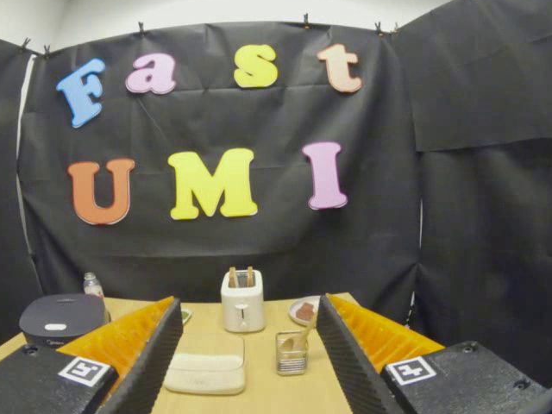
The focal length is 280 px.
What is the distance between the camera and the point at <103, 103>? 1008 millimetres
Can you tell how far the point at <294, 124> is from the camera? 1161 millimetres
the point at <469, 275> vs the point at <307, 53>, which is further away the point at <307, 53>
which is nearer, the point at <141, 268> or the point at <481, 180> the point at <481, 180>
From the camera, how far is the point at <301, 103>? 1163 millimetres
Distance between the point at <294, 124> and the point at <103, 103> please 884 millimetres
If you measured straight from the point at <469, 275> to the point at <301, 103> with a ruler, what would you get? 1127 millimetres
